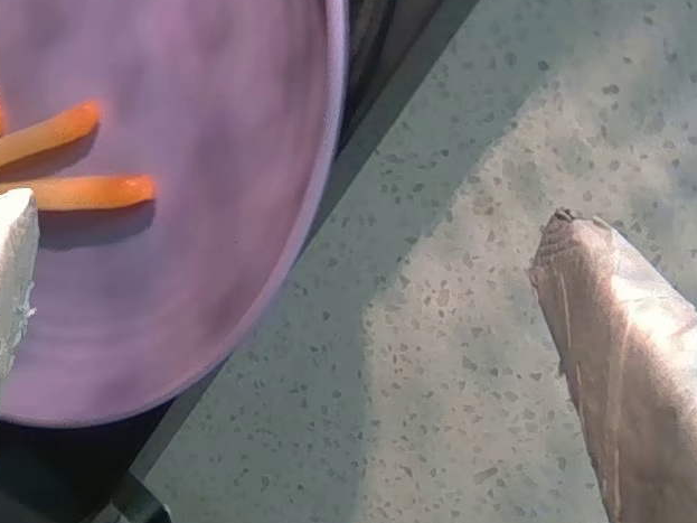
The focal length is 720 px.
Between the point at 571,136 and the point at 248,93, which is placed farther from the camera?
the point at 571,136

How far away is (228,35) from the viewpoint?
0.174m

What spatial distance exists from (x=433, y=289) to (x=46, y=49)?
5.54 inches

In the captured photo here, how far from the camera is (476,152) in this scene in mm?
230

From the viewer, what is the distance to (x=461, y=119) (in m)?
0.229

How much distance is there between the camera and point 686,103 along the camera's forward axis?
8.15 inches

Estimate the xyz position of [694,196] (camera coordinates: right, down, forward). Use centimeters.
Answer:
(9.0, -1.7, 21.1)

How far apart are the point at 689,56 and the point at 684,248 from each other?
0.165ft

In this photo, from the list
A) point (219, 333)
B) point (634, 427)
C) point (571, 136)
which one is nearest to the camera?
point (634, 427)

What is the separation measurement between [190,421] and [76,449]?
5.5cm

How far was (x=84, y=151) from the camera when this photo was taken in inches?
7.55

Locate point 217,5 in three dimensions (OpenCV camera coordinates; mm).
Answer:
(-32, -63, 174)

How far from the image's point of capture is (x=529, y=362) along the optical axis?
238 millimetres

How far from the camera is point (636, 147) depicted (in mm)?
214

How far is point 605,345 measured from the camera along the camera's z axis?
0.108m

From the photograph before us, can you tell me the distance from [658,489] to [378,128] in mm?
124

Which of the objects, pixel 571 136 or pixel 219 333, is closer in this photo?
pixel 219 333

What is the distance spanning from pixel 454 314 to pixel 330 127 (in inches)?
4.05

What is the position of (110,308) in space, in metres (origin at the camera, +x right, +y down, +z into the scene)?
(-0.068, 0.013, 0.197)

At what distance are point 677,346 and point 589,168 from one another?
0.129 meters

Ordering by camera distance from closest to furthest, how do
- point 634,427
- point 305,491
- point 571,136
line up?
point 634,427 < point 571,136 < point 305,491

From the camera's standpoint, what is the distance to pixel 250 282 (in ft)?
0.565
